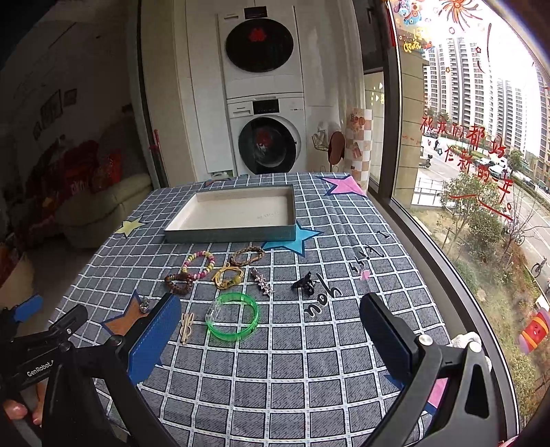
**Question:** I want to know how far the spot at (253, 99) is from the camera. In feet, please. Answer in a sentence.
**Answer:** It's about 4.5 feet away.

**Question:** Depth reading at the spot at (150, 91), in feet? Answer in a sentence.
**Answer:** It's roughly 3.4 feet from the lens.

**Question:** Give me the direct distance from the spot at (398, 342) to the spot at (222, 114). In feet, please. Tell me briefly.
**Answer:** ~5.8 feet

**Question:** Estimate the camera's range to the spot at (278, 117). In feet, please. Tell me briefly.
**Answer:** 4.8 feet, roughly.

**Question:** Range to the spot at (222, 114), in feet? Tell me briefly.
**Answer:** Maybe 4.8 feet.

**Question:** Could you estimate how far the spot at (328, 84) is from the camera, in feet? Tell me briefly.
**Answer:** Estimated at 4.3 feet.

